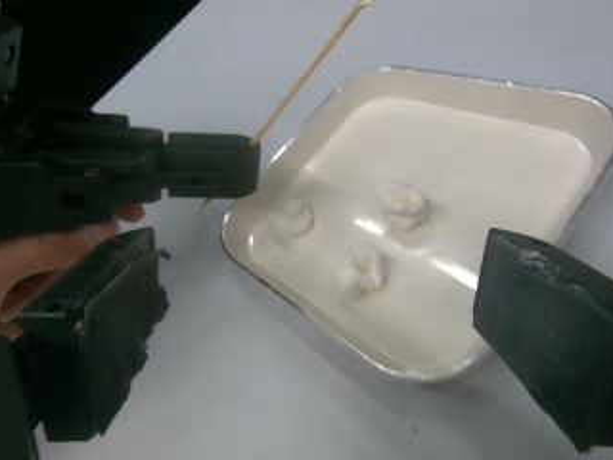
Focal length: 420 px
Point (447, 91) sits 235mm from the camera.
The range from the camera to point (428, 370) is 161mm.
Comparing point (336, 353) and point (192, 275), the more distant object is point (192, 275).
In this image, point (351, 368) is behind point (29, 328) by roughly 121mm.
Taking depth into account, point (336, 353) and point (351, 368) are 10mm apart.
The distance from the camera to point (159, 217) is 291mm.
